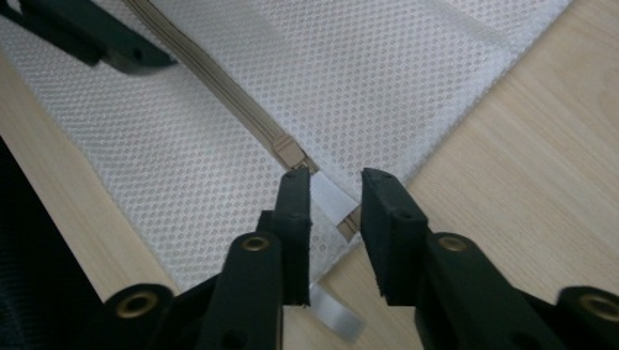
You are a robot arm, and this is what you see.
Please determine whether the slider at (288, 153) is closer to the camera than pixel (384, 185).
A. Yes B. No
B

